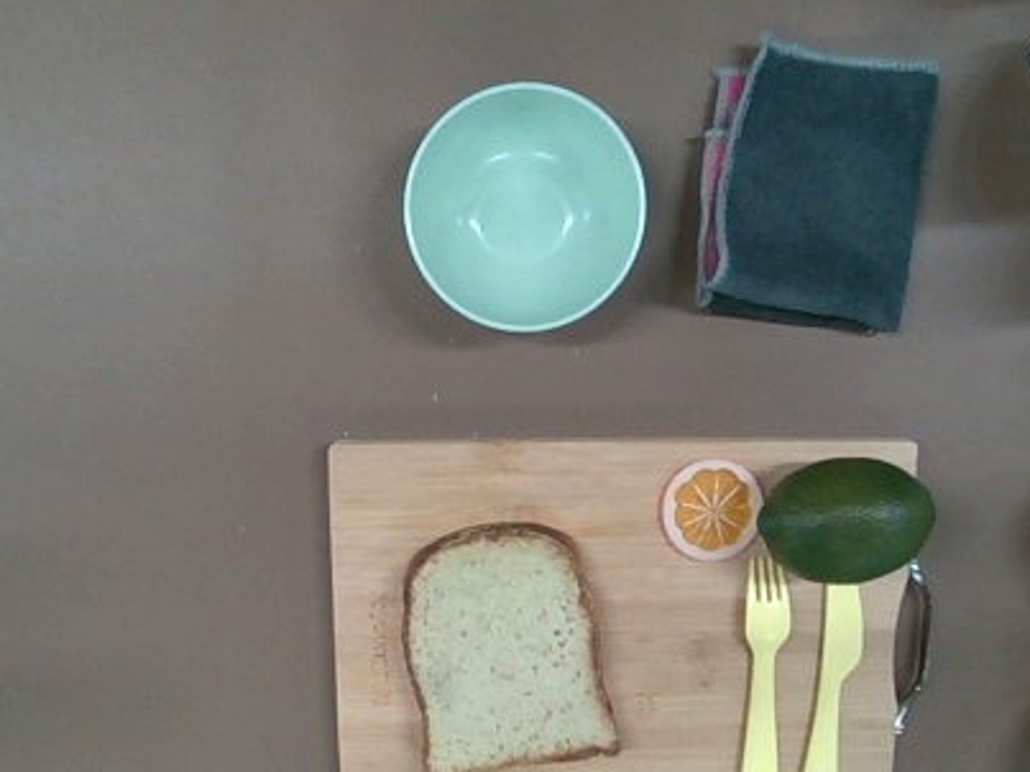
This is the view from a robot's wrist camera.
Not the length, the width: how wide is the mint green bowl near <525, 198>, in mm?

approx. 122 mm

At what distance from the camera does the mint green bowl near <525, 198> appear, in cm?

approx. 52.6 cm

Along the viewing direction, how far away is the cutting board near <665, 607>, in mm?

approx. 566 mm

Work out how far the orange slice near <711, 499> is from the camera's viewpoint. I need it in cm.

approx. 55.0 cm

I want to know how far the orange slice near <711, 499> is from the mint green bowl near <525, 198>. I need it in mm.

approx. 193 mm

